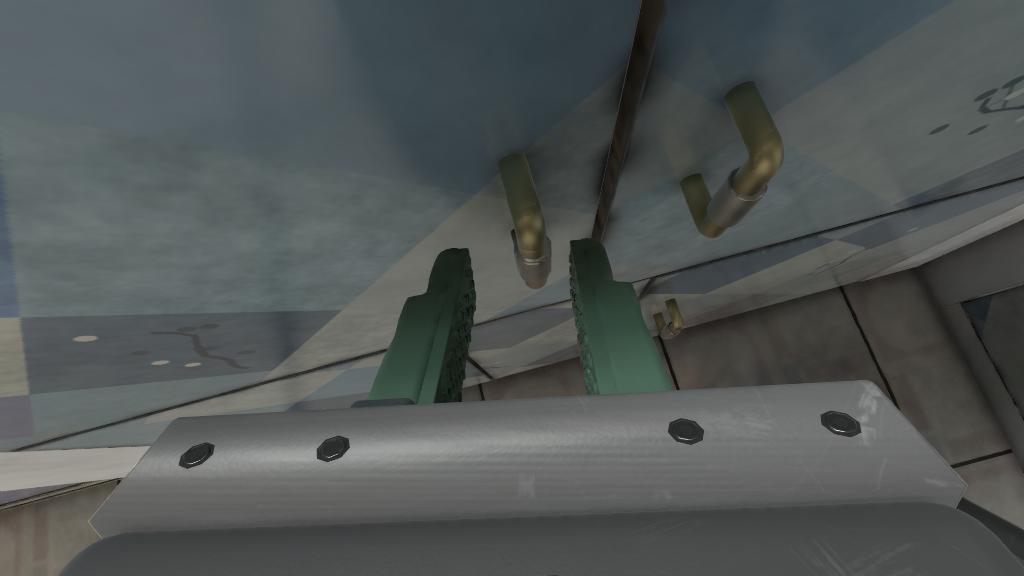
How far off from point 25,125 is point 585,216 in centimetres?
18.0

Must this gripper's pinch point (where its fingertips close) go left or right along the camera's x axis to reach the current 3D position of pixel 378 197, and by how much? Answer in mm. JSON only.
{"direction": "left", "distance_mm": 47}

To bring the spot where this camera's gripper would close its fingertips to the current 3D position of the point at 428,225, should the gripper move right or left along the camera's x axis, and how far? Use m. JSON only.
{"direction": "left", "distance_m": 0.035}

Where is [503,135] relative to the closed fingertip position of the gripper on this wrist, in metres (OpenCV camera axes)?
(-0.006, -0.040, -0.016)

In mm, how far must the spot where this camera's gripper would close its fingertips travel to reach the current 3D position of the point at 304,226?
75

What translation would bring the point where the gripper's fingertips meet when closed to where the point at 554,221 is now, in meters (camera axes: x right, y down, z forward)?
(0.016, -0.024, 0.056)

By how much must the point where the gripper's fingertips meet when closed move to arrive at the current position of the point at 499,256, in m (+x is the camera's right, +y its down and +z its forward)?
(-0.009, -0.010, 0.079)

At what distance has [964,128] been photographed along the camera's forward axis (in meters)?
0.240

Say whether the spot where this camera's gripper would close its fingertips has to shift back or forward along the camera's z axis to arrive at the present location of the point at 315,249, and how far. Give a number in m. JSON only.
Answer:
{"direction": "forward", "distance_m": 0.023}

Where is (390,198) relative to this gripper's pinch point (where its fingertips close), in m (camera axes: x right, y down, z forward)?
(-0.044, -0.024, 0.002)

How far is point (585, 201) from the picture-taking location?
0.208m

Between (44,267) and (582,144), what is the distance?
17.2 centimetres

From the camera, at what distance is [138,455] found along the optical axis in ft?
1.765

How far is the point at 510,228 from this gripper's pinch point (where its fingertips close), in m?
0.054

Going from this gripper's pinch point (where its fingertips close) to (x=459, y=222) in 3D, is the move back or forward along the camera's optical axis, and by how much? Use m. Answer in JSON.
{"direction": "forward", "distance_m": 0.032}

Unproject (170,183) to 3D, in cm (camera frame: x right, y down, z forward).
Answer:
(-9.0, -2.7, 13.0)

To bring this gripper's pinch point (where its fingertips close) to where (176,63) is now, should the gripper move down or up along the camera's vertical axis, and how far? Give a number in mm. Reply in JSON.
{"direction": "up", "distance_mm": 38}

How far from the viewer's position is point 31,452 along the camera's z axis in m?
0.391

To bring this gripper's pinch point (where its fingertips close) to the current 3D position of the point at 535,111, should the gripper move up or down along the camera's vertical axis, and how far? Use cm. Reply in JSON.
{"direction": "up", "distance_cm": 4.4}

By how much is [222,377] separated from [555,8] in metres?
0.316
